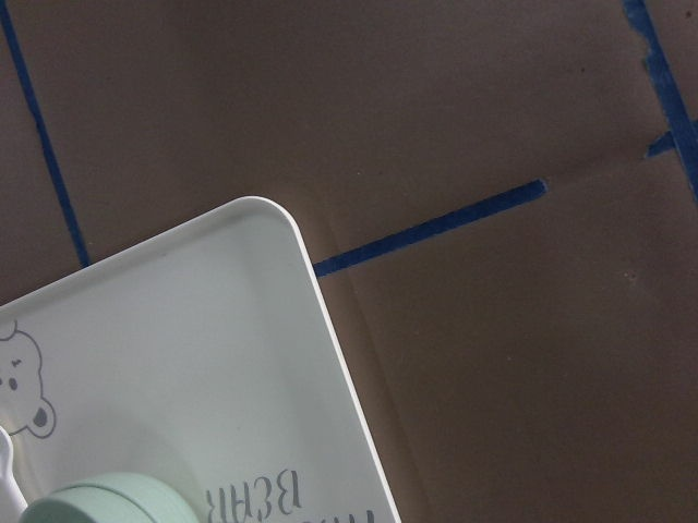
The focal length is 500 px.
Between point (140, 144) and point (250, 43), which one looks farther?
point (140, 144)

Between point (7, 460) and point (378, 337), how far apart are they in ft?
1.09

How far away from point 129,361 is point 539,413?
289mm

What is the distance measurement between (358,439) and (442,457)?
0.177 ft

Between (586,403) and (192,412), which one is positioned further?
(192,412)

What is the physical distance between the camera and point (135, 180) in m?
0.37

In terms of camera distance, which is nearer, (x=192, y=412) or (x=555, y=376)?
(x=555, y=376)

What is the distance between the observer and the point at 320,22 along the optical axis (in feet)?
1.05

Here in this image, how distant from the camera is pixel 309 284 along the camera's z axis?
33.0 cm

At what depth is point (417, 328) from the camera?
1.027ft

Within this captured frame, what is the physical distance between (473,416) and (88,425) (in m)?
0.29

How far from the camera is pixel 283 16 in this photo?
328 mm

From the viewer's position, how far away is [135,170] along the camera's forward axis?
369mm

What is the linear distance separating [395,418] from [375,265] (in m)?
0.10

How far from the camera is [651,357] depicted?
27.5 cm

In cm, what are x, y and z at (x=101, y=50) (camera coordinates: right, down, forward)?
(-18.4, -15.5, 37.2)

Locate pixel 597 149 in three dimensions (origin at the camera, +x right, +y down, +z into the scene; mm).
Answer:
(136, -61, 277)

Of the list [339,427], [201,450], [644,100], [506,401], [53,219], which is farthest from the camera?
[53,219]

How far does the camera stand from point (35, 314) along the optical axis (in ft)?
1.32

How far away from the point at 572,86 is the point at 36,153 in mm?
388

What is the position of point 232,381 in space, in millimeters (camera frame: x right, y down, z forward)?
(-82, 85, 352)

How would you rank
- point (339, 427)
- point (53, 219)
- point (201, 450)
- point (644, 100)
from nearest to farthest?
point (644, 100) → point (339, 427) → point (201, 450) → point (53, 219)

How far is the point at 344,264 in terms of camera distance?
325 mm
